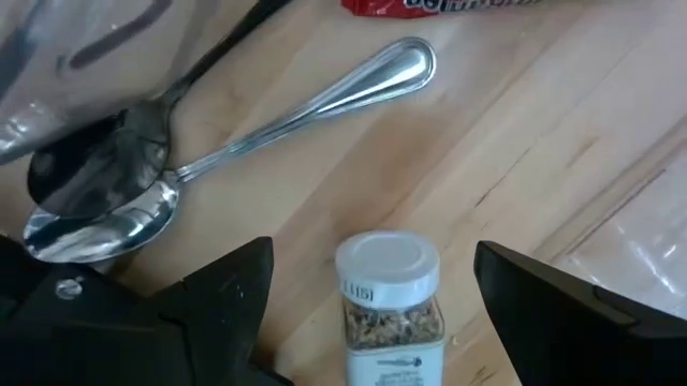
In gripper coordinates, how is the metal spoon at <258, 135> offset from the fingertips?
4.8 cm to the left; 2.7 cm up; 5.4 cm forward

